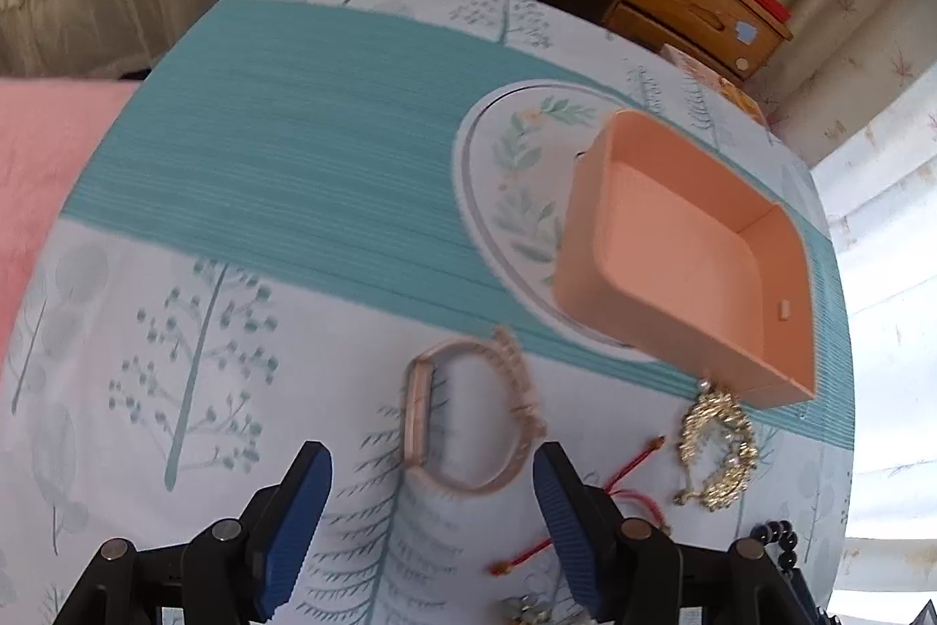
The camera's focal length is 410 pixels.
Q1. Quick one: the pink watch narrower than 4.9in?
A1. yep

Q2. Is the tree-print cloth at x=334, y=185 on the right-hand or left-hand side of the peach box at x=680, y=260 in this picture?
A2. left

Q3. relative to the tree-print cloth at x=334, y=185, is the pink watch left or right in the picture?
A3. right

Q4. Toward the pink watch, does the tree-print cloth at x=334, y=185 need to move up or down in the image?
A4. down

